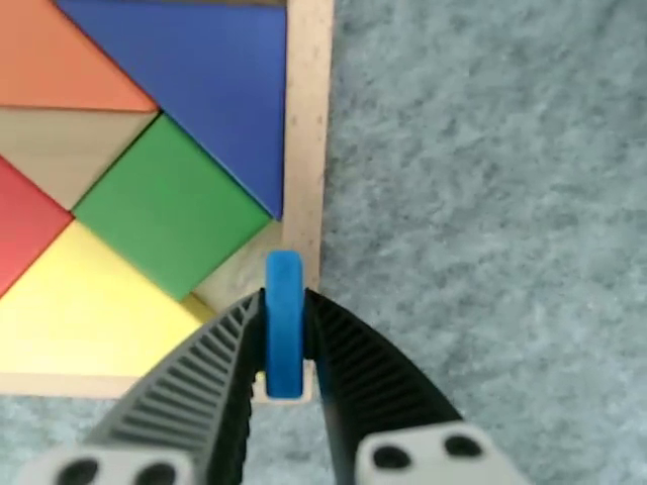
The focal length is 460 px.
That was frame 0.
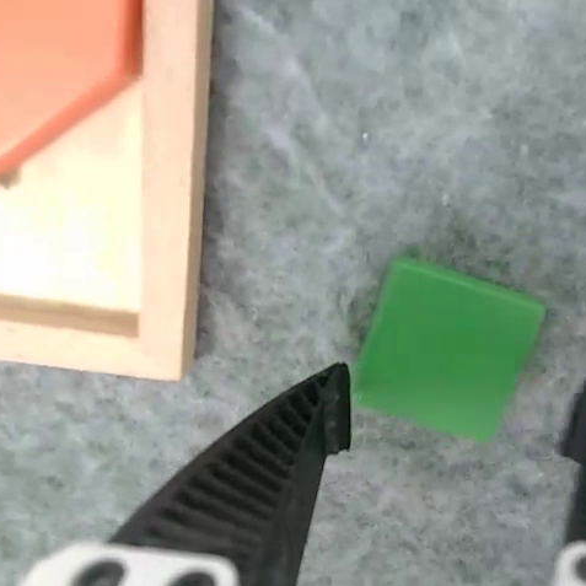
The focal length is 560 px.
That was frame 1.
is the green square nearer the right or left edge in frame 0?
left
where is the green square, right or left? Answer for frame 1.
right
